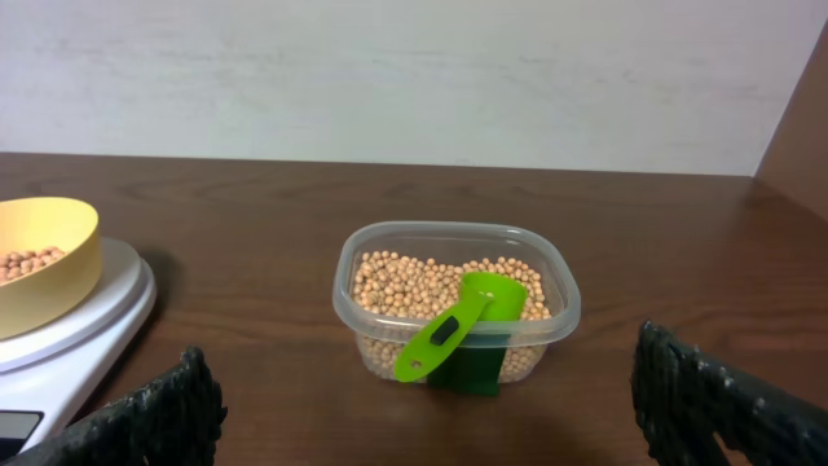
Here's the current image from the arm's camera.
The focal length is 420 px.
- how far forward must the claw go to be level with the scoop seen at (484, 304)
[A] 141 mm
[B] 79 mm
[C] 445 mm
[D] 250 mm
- A
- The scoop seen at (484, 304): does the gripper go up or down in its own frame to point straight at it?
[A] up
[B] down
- B
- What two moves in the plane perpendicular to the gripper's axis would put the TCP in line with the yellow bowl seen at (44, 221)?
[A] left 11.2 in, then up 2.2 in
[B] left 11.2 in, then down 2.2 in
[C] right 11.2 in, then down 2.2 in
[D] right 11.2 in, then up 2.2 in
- B
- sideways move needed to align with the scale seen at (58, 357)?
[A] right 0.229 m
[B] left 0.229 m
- B
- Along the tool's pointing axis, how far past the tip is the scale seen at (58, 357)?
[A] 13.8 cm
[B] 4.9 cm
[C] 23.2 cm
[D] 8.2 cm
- A
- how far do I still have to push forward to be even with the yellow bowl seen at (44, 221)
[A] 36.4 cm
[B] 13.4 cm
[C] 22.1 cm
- C
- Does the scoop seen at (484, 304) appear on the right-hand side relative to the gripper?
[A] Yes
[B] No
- A
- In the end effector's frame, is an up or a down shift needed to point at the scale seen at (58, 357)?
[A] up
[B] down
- B
